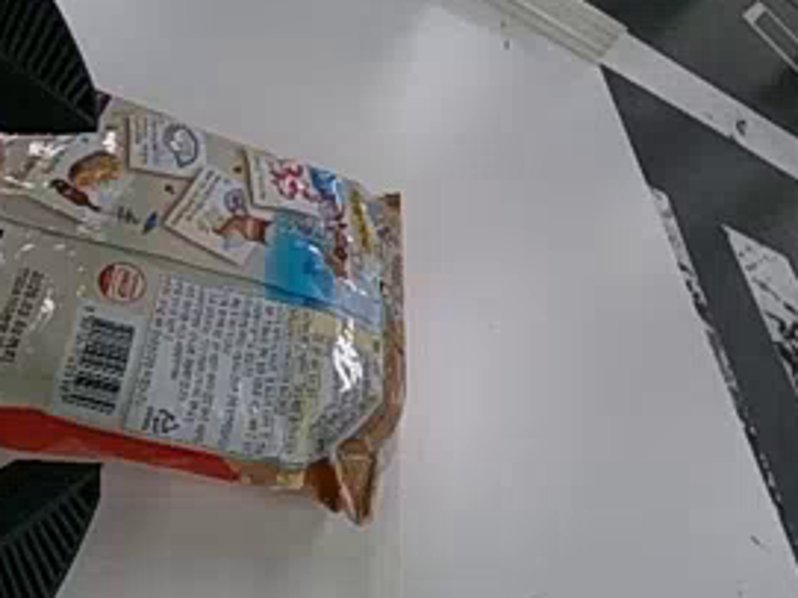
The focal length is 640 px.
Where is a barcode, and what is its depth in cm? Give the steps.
Location: (95, 366)
Edges: (86, 409), (107, 323)
Span in the image = sqrt((107 - 86)^2 + (409 - 323)^2) = 89 px
Real span: about 2.8 cm
Distance from the camera = focal length * real span / span in the image = 640 * 2.8 / 89 = 20.1 cm
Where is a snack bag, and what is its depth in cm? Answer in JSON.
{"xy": [113, 290], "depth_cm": 21.2}
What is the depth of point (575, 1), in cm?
65.4
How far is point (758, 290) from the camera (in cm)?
242.4
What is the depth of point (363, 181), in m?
0.39
